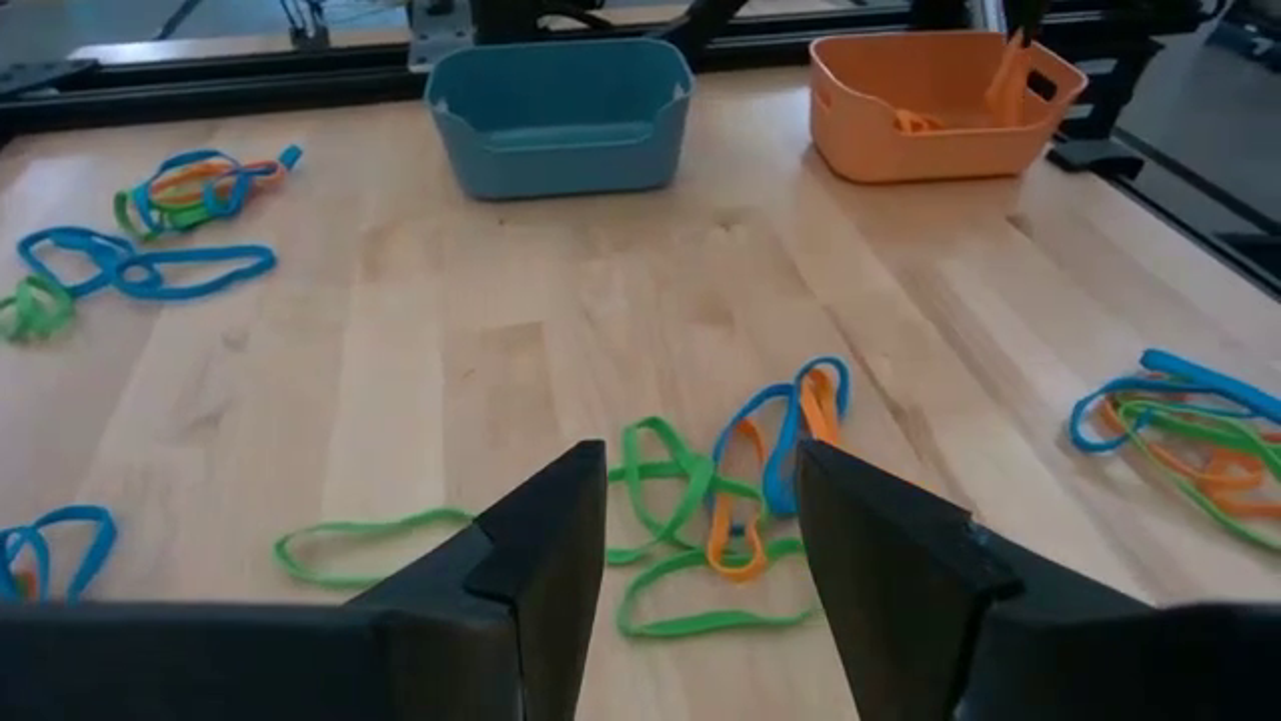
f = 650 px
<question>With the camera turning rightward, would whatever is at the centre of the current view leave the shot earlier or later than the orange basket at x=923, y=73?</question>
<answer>earlier</answer>
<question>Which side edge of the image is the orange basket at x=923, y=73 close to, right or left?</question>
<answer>right</answer>
